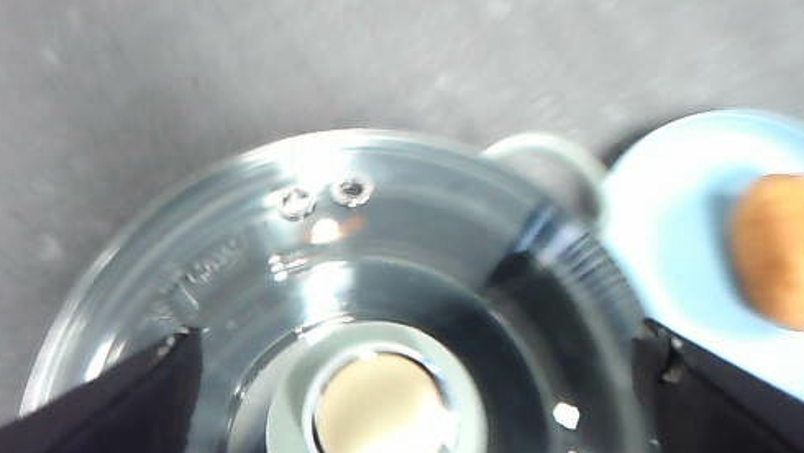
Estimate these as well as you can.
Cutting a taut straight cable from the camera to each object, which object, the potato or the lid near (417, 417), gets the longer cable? The potato.
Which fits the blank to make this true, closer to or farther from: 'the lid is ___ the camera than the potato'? Closer to.
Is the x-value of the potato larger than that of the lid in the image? Yes.
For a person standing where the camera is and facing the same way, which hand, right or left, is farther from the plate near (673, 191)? Left.
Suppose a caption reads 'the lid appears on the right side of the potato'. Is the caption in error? Yes.
